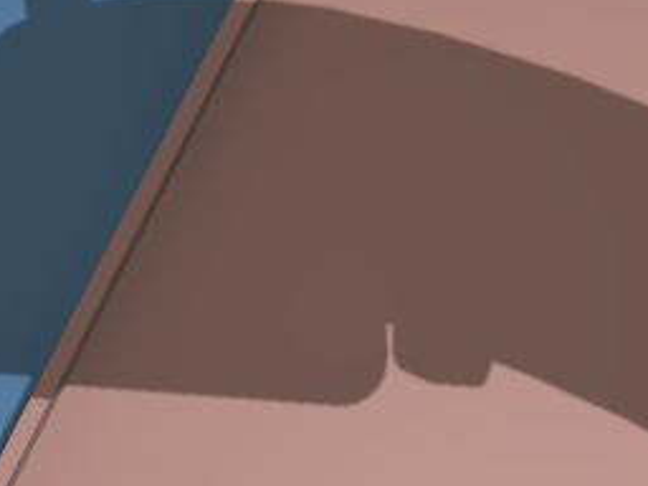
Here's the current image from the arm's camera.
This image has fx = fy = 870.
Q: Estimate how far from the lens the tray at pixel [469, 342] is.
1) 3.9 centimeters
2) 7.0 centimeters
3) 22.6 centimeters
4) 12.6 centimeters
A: 3) 22.6 centimeters
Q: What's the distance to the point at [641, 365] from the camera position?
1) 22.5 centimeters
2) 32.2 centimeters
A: 1) 22.5 centimeters
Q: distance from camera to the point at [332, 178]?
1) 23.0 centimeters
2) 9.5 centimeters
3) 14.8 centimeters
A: 1) 23.0 centimeters
